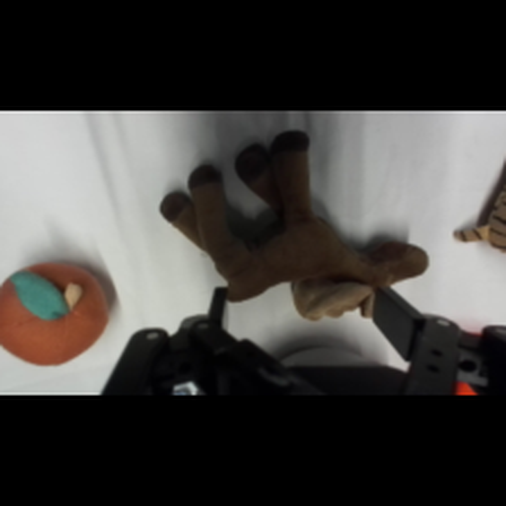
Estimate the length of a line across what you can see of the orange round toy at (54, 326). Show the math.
Physical size ≈ 9.0 cm
Endpoints: (54, 265), (54, 364)
Size in the image = 364 - 265 = 99 px
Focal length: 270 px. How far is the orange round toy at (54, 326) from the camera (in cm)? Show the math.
Distance = focal length * physical size / size in the image = 270 * 9.0 / 99 = 24.5 cm
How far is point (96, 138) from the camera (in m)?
0.24
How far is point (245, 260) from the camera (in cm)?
22.9
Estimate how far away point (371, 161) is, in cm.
25.5
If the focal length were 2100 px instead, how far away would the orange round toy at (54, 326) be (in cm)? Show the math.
Distance = focal length * physical size / size in the image = 2100 * 9.0 / 99 = 190.9 cm
